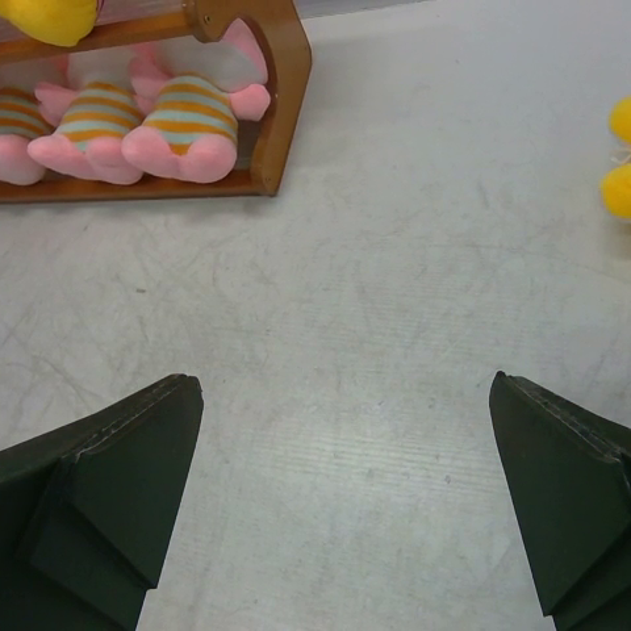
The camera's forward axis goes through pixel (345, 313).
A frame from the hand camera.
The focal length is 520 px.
Starting at the gripper's fingertips, how far do you go along each camera axis (x right, y down, z forward) to get to the pink toy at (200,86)? Answer in cm as x, y, z. -> (-12.3, -21.7, 29.8)
